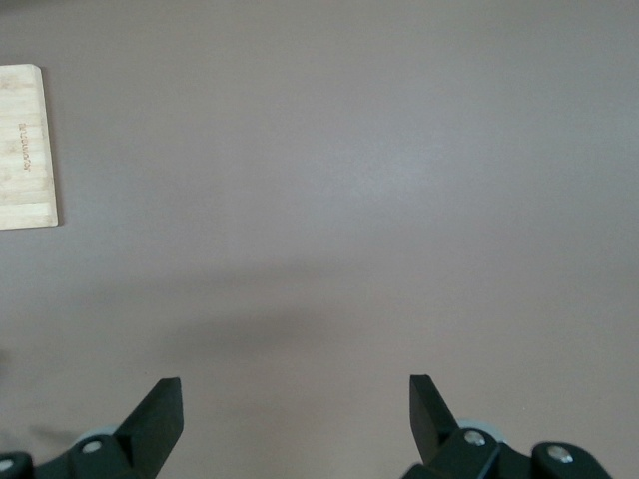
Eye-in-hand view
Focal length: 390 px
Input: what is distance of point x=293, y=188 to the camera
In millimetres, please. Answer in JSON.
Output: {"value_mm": 583}
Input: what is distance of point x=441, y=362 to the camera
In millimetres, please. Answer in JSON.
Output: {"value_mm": 598}
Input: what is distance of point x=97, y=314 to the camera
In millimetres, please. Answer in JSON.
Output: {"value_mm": 604}
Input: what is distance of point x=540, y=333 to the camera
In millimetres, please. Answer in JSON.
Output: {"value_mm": 591}
